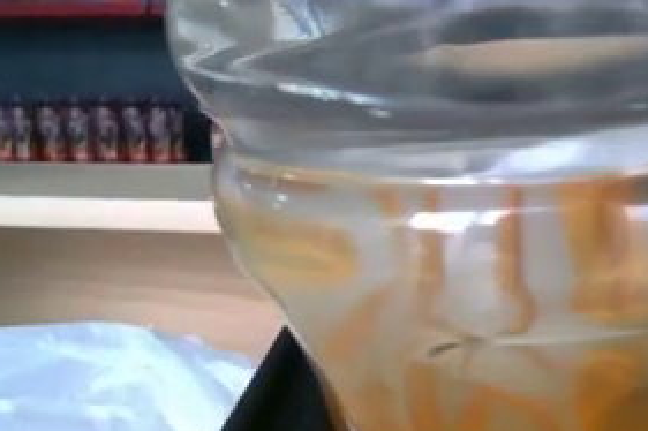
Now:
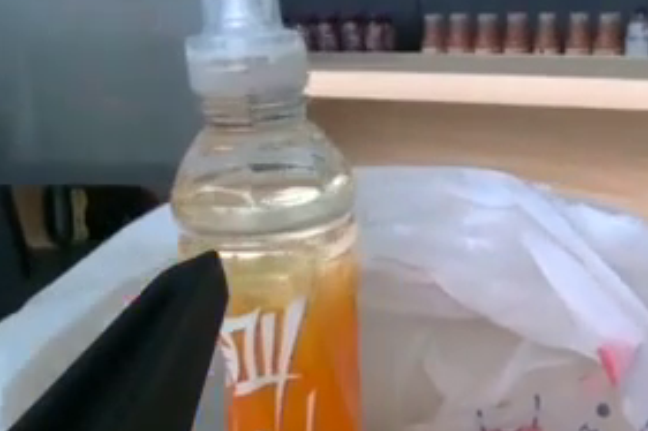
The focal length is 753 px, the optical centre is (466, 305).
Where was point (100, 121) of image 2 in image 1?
out of view
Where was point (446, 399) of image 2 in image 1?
out of view
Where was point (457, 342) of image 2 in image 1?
out of view
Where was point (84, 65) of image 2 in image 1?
out of view
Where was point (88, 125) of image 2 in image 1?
out of view
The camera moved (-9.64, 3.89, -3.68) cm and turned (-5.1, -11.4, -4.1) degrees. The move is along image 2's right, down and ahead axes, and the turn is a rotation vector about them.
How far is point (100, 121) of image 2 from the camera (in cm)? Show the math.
Match in image 1: out of view, so can't triangulate
Depth by eye ≈ 54.1 cm
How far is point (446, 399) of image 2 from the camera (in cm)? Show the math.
Match in image 1: out of view, so can't triangulate
Depth by eye ≈ 42.8 cm
